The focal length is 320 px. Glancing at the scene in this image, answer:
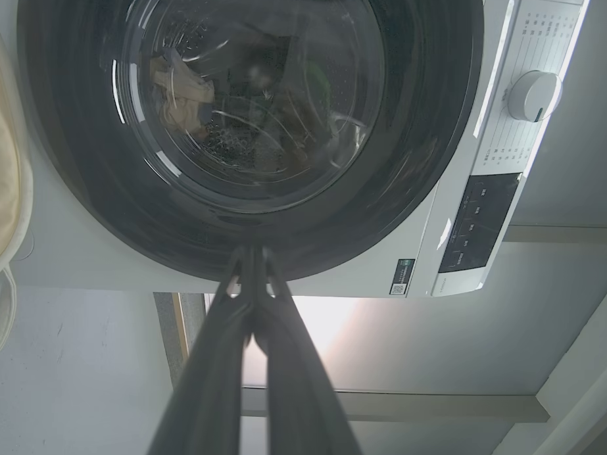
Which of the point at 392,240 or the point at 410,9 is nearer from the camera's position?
the point at 410,9

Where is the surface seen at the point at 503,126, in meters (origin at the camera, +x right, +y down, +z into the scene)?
(0.257, -0.131, 0.447)

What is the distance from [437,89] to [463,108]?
1.45 inches

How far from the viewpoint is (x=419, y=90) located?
1.307 ft

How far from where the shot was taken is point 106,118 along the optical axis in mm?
372

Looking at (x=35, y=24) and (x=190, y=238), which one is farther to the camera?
(x=190, y=238)

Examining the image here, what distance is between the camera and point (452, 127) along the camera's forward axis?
0.399 meters

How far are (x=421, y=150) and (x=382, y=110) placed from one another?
0.069 metres

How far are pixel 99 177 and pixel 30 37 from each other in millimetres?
168

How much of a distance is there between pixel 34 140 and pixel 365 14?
1.491 feet

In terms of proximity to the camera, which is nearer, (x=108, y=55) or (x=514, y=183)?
(x=108, y=55)

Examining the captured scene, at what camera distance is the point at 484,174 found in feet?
1.545

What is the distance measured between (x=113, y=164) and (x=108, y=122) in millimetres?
53

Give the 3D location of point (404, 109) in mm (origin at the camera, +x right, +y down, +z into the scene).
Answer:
(122, -144, 411)

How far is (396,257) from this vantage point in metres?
0.509

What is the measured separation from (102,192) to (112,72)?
0.492 ft

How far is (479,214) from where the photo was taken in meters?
0.497

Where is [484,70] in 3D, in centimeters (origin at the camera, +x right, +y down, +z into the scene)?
(21.7, -19.1, 41.3)

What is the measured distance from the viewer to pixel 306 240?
1.483 feet

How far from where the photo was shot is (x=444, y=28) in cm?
36.4

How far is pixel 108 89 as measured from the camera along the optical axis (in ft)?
1.193
